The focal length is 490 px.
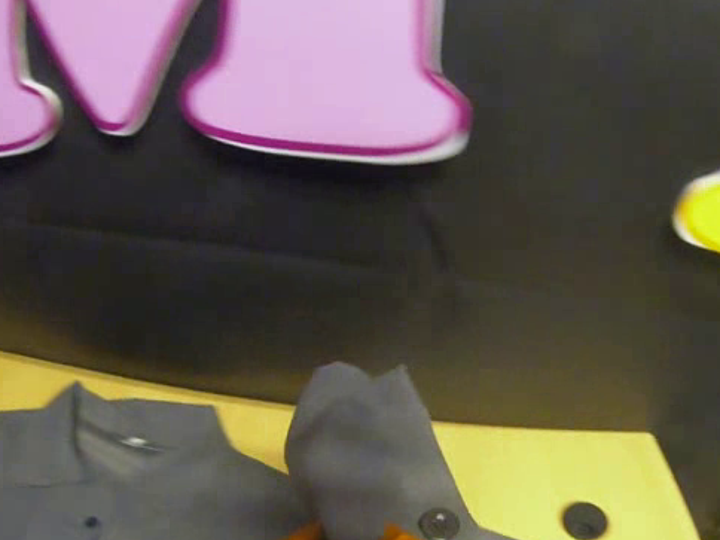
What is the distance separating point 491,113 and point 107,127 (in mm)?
251

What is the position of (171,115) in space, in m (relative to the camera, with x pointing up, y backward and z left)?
(0.118, -0.280, 0.120)

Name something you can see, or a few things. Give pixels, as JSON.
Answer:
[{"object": "cuff button", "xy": [441, 522]}]

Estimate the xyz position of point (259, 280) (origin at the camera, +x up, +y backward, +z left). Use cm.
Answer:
(-0.9, -37.5, 8.0)

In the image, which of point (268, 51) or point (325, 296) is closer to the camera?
point (268, 51)

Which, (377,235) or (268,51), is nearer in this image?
(268,51)

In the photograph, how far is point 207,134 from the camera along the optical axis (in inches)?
11.28

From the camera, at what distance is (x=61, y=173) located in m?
0.308

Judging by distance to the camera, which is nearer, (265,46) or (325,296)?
(265,46)

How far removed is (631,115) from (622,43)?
5.5 centimetres

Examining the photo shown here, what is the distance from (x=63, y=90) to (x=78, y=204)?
109 mm

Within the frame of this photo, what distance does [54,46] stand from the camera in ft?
0.779

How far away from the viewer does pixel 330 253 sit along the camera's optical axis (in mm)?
352

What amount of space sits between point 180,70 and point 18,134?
15.1 centimetres

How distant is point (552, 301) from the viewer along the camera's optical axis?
36.8 centimetres

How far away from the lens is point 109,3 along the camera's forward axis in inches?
8.72

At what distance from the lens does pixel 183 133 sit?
11.35 inches

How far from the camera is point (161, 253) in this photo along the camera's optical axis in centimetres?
36.1
